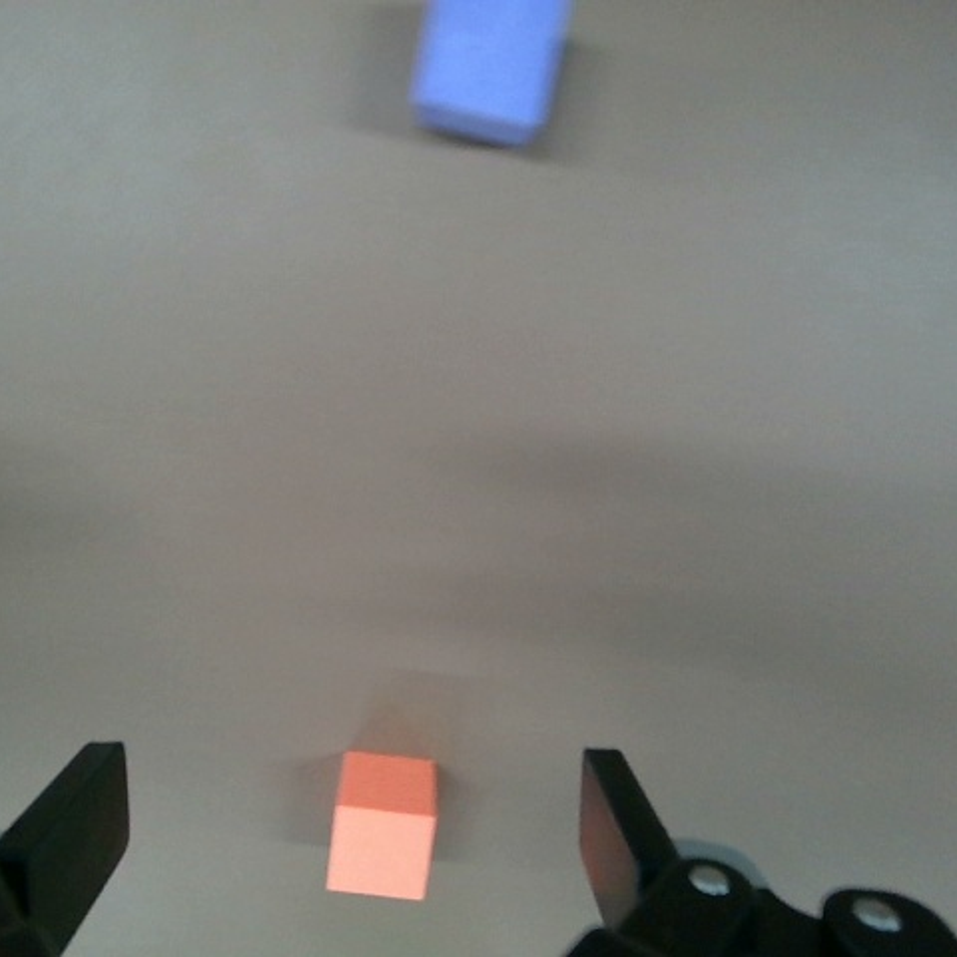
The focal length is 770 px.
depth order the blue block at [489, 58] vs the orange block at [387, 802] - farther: orange block
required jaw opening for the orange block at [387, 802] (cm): 6.1
